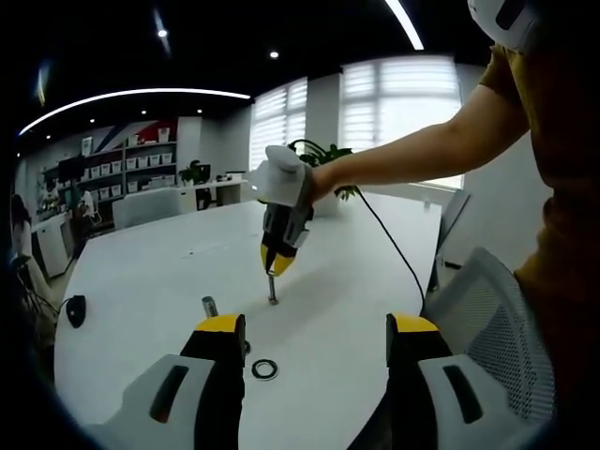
the spot at pixel (323,180) distance from viewpoint (mm) = 290
the spot at pixel (252,383) ↔ the spot at pixel (299,227) distance (mm) = 229
depth at the spot at pixel (225,193) (mm) = 3292
distance from camera to the spot at pixel (357,396) (mm) = 170
depth offset the spot at pixel (395,91) relative to the spot at pixel (252,383) (mm) = 1787
less depth (the spot at pixel (299,227) vs the spot at pixel (350,238)) = spot at pixel (299,227)
